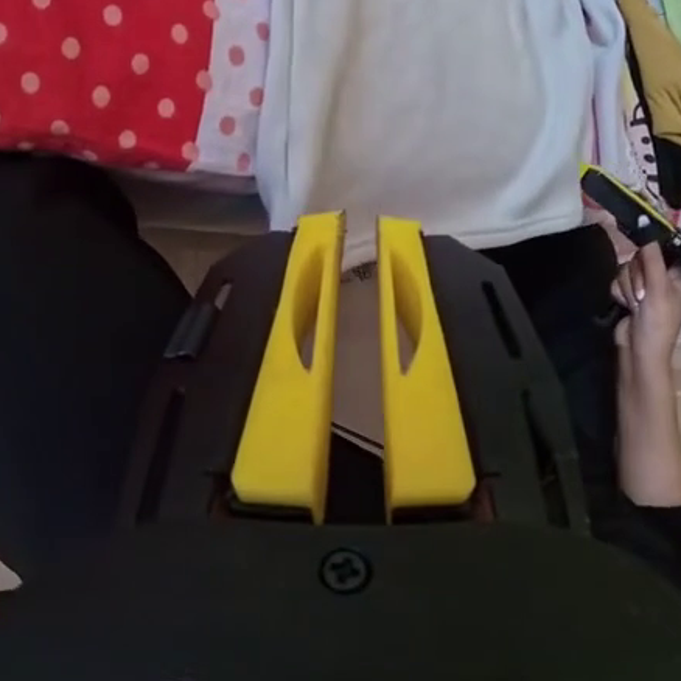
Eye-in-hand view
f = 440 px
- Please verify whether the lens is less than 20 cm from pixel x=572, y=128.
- no
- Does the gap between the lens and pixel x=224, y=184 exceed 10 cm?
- yes
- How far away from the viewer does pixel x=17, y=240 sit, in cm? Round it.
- 13 cm
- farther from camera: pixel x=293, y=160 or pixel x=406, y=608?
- pixel x=293, y=160
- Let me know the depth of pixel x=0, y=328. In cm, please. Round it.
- 12 cm
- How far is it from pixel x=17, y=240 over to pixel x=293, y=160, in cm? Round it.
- 12 cm
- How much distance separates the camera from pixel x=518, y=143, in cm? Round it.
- 29 cm
